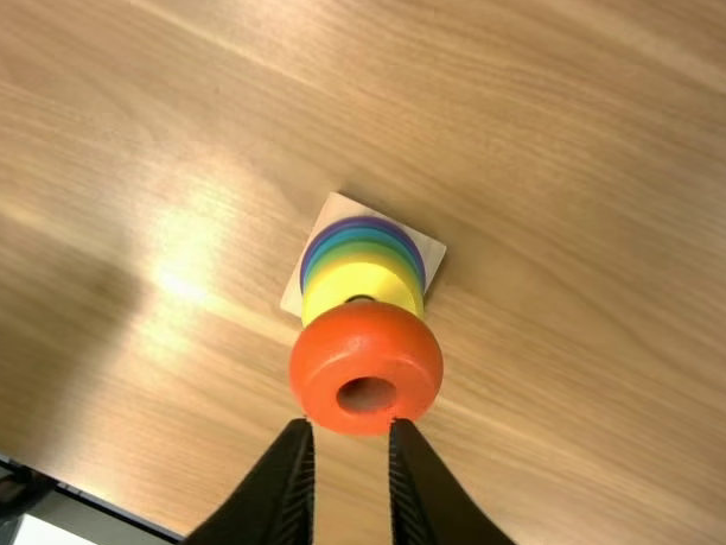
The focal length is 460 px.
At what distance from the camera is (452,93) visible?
303 millimetres

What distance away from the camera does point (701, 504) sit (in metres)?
0.35

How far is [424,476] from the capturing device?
66 millimetres

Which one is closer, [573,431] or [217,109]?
[217,109]

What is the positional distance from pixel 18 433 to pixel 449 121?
0.39m

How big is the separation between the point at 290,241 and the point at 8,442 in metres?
0.27

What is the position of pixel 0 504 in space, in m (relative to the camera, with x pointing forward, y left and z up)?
(0.346, 0.282, -0.181)

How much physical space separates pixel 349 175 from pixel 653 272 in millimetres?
220

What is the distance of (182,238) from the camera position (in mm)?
315

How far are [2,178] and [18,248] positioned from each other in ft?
0.16

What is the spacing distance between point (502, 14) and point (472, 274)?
169 mm

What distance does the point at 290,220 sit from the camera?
0.31 metres

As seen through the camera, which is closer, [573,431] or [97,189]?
[97,189]

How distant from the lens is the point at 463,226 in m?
0.32

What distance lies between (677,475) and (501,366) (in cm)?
16.0

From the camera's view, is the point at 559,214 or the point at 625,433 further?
the point at 625,433

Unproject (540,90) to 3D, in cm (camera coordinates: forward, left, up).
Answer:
(30.3, -11.6, 11.9)

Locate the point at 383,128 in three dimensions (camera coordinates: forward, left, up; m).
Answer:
(0.306, -0.014, 0.095)

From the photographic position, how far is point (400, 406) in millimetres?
123

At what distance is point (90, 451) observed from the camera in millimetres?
337

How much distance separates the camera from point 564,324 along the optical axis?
1.069 ft
